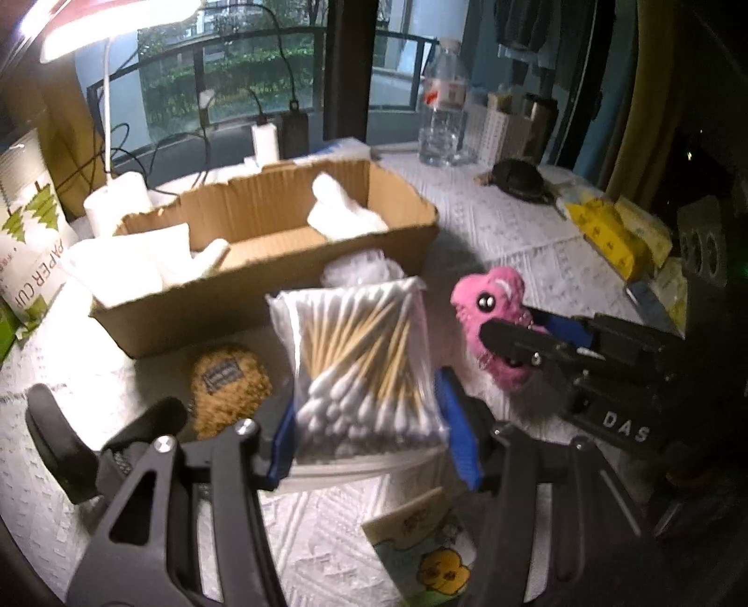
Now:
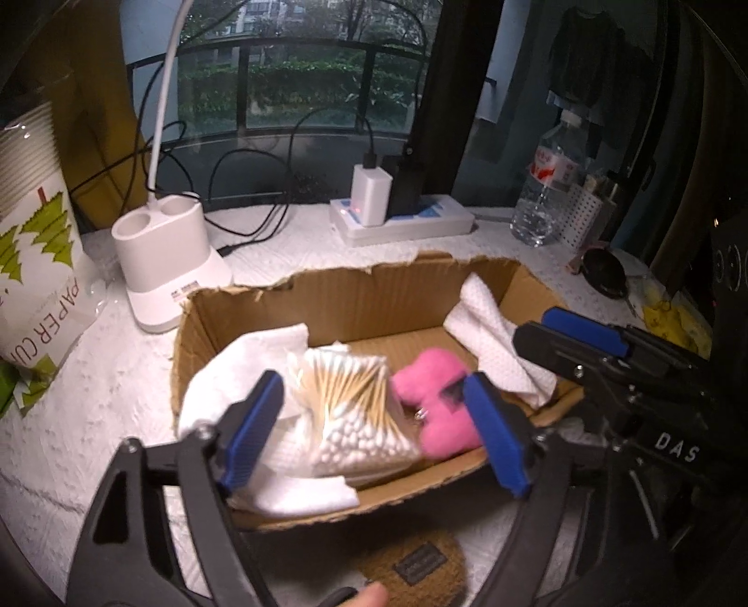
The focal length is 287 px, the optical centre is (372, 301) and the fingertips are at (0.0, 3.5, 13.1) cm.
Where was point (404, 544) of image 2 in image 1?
[214, 356]
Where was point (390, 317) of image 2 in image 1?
[257, 219]
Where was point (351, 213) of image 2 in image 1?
[256, 163]
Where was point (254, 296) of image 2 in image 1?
[158, 212]
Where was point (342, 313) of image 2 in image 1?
[218, 218]
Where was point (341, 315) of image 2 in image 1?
[218, 220]
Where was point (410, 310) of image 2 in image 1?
[273, 212]
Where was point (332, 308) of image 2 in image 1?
[210, 215]
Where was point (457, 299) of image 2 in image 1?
[313, 199]
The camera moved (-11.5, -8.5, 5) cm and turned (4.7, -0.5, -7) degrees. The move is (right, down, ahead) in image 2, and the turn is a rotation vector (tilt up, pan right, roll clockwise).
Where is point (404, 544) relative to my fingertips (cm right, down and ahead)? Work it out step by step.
Match in image 1: (214, 356)
Lens distortion: too large to triangulate
Depth by eye ≈ 10.3 cm
Right of the camera ≈ 1.6 cm
Down from the camera ≈ 12.0 cm
Offset = (right, down, depth) - fingertips = (1.6, 12.0, 10.3) - (0.0, 3.5, 13.1) = (1.6, 8.5, -2.8) cm
Is that point where the fingertips would close? no
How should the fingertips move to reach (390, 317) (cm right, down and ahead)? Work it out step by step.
Match in image 1: (257, 219)
Lens distortion: too large to triangulate
Depth by eye ≈ 21.6 cm
Right of the camera = (x - centre x) × depth / focal length = (390 - 372) × 21.6 / 287 = 1.4 cm
Down from the camera = (y - centre y) × depth / focal length = (317 - 301) × 21.6 / 287 = 1.2 cm
Offset = (right, down, depth) - fingertips = (1.4, 1.2, 21.6) - (0.0, 3.5, 13.1) = (1.4, -2.3, 8.5) cm
Is that point where the fingertips would close? no
